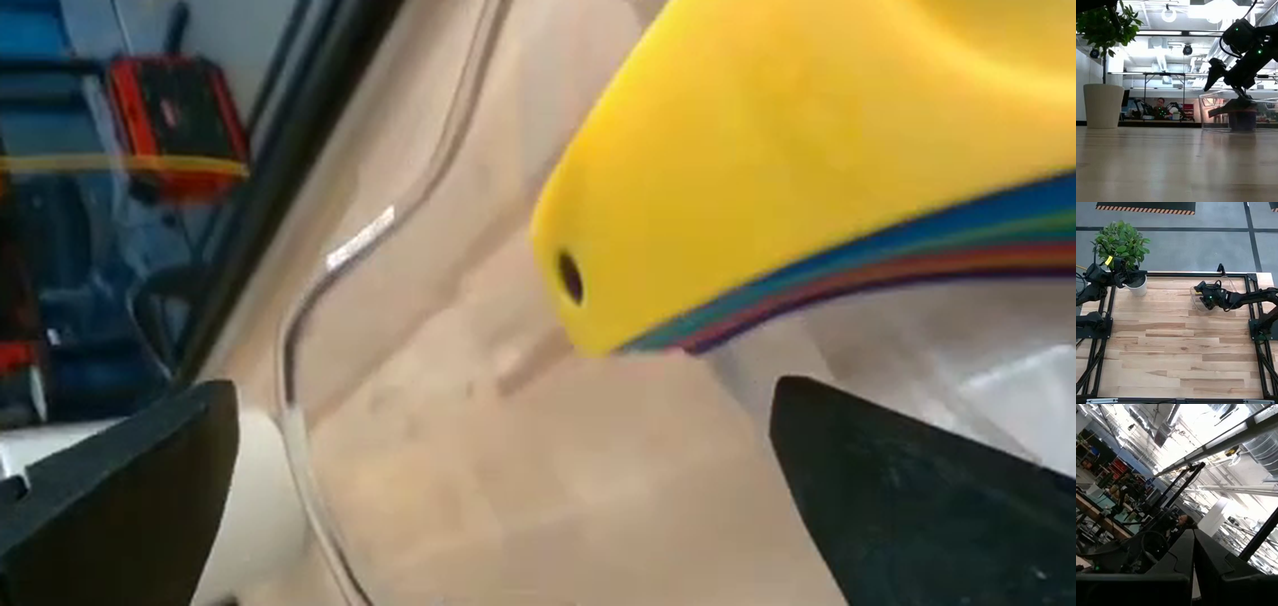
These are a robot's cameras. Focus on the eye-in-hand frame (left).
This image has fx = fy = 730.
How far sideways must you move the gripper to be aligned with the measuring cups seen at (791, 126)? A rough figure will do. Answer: right 0.03 metres
